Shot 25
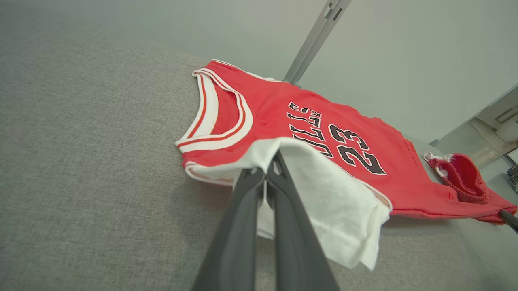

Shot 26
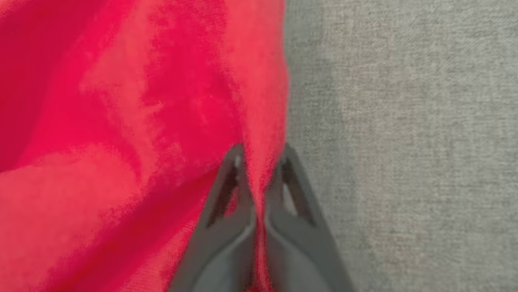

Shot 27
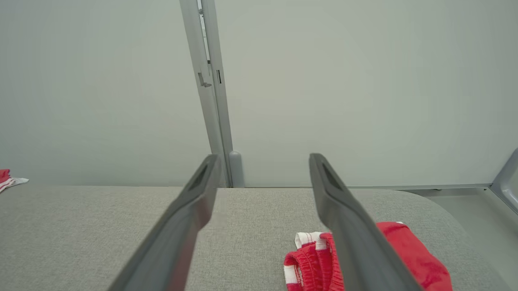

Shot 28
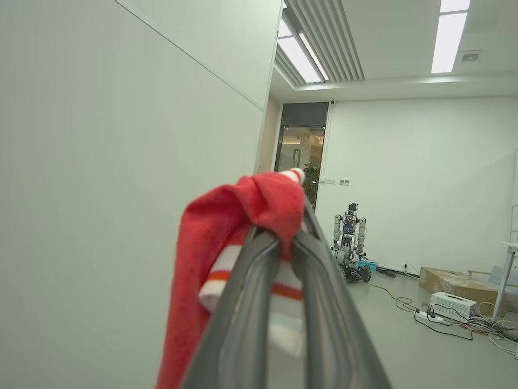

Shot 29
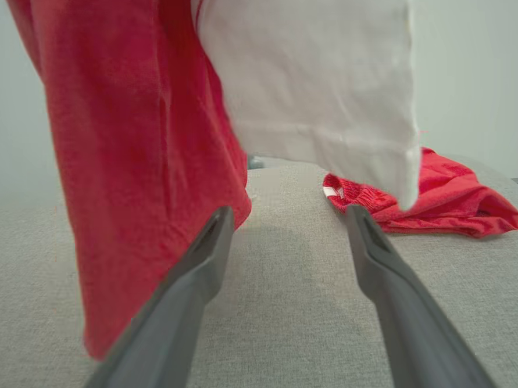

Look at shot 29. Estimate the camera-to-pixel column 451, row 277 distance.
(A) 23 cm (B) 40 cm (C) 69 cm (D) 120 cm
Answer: (A)
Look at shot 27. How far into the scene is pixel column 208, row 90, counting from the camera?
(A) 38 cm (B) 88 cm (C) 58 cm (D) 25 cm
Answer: (C)
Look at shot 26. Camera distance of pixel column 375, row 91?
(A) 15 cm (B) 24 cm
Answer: (A)
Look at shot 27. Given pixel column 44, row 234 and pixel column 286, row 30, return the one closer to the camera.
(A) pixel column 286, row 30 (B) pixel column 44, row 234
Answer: (B)
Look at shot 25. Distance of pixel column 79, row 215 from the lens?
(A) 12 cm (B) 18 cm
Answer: (A)
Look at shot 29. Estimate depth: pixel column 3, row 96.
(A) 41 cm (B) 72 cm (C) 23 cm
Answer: (B)
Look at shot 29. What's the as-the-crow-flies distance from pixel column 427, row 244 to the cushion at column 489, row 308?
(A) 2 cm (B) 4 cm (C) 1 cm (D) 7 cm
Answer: (D)
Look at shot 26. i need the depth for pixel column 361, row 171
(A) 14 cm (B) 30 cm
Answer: (A)
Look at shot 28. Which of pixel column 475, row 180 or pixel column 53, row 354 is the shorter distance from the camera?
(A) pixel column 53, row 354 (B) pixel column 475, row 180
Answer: (A)
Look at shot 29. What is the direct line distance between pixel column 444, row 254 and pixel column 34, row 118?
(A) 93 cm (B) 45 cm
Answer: (A)
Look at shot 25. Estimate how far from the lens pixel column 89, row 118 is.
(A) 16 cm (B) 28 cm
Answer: (A)
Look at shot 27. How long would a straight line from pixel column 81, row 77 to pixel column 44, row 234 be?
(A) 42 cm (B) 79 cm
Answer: (A)
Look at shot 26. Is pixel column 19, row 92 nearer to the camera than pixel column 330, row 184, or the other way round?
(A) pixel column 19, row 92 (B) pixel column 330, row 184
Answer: (A)
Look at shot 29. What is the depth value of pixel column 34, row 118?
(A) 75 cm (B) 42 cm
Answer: (A)
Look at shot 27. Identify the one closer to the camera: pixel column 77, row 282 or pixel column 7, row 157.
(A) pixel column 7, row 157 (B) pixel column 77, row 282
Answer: (B)
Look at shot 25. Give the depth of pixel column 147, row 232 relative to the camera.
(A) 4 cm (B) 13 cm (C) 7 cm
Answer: (B)
